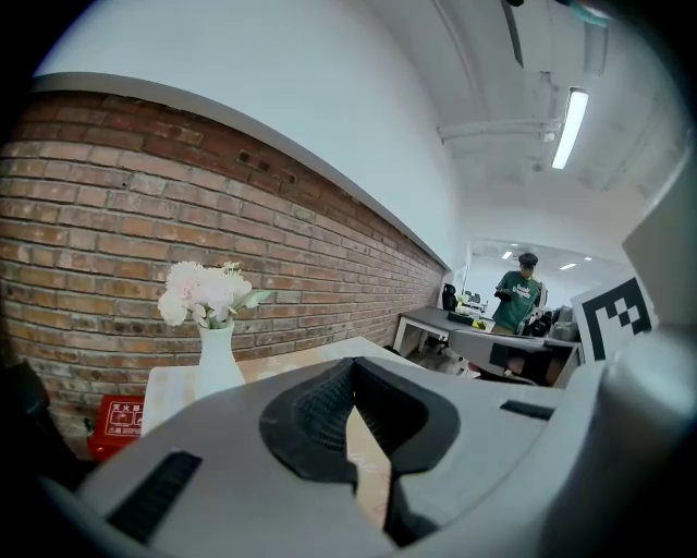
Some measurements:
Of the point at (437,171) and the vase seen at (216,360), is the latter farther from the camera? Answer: no
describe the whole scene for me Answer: A fisheye view looks past a gripper with dark jaws toward a table against a brick wall, with a white vase of pale flowers on it. A red box with white markings sits low on the left. In the background on the right, a person in a green shirt stands by some desks under ceiling lights.
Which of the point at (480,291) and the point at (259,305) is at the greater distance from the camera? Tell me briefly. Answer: The point at (480,291), by depth.
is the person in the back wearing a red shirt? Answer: No, the shirt is green.
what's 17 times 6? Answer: 17 times 6 is 102.
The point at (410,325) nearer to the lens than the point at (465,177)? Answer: yes
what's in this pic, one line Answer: A wide-angle gripper view of a white vase with pale flowers by a brick wall, with a person standing near desks in the background.
